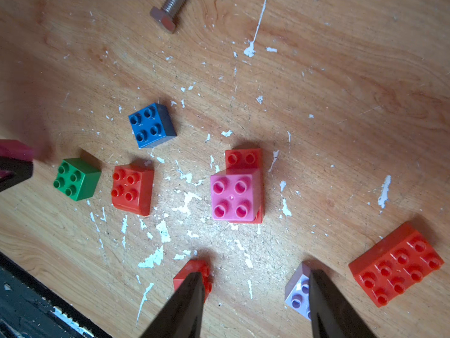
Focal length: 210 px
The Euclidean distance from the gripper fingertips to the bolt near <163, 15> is 8.5 inches.
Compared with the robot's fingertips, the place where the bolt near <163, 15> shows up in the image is higher.
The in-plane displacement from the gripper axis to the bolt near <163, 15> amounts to 3.4 inches to the left and 4.5 inches up.
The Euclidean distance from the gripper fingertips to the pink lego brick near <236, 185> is 2.5 inches.
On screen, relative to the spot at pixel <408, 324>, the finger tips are higher.
